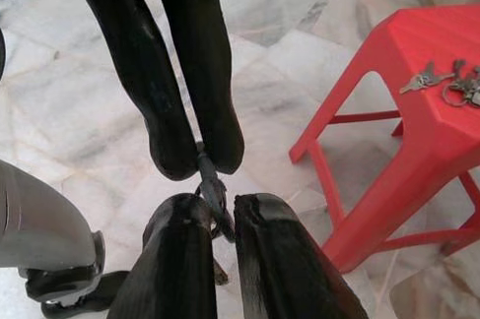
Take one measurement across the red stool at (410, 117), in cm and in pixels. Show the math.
Real size ~ 44.7 cm
Edges: (404, 9), (418, 244)
Size in the image = sqrt((418 - 404)**2 + (244 - 9)**2) = 235 px
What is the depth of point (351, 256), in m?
0.801
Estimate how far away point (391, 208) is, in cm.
66.6
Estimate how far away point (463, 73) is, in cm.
57.4
